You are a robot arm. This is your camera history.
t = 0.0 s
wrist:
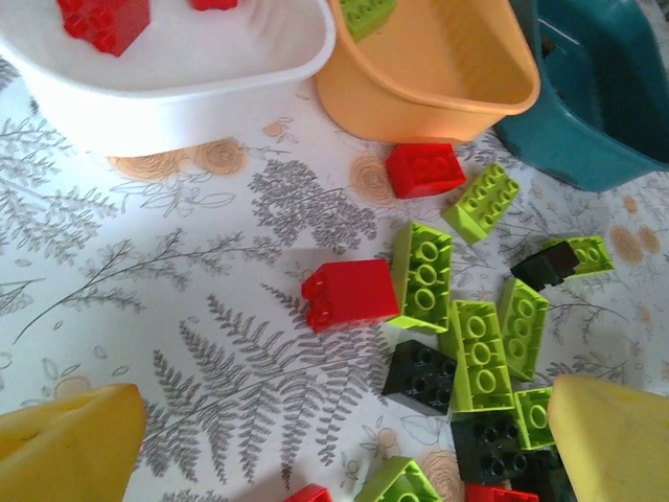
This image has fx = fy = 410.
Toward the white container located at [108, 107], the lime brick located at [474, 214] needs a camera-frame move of 0.192 m left, 0.034 m up and 0.117 m back.
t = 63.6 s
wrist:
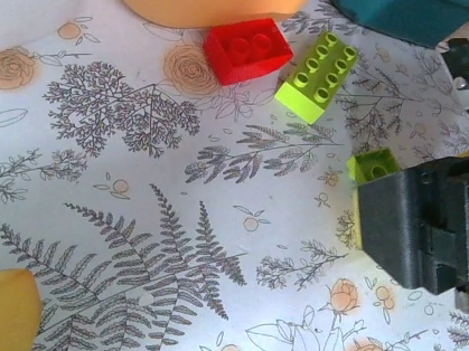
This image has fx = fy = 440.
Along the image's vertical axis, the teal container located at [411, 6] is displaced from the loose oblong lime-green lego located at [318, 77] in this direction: up.
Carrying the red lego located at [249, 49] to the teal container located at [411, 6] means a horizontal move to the right in the frame.
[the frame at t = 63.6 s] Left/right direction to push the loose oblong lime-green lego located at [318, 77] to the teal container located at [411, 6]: right.
